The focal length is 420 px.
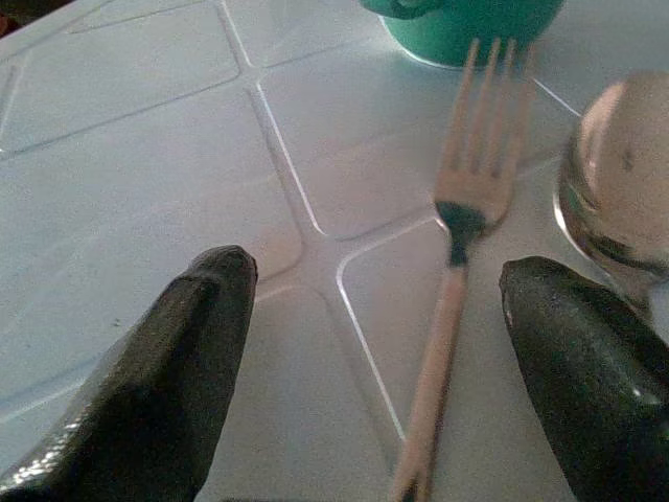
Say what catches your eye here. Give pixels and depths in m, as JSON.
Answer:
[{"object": "slim metal fork", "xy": [450, 314], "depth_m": 0.102}, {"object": "shiny metal spoon", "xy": [617, 199], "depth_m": 0.110}]

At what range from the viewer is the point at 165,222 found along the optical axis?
128 mm

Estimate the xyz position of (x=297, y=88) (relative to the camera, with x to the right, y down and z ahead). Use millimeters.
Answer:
(-15, -65, 174)

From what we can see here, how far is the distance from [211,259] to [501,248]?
0.249 ft

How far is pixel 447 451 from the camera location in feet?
0.27

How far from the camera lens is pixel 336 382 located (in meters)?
0.09

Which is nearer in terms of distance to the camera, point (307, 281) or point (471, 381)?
point (471, 381)

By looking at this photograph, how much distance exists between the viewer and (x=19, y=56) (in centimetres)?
20.6

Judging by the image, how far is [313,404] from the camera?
0.09 metres

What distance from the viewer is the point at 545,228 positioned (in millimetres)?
118

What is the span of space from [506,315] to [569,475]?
3.6 cm

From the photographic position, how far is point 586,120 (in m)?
0.12

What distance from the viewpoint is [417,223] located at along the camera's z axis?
4.82 inches

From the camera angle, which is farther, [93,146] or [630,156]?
[93,146]

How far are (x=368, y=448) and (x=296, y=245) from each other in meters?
0.06

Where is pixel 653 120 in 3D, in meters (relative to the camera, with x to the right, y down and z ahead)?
(0.090, -0.035, 0.118)

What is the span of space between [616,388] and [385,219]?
74 millimetres

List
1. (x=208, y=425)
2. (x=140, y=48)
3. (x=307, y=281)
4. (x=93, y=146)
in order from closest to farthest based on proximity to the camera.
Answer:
(x=208, y=425) → (x=307, y=281) → (x=93, y=146) → (x=140, y=48)
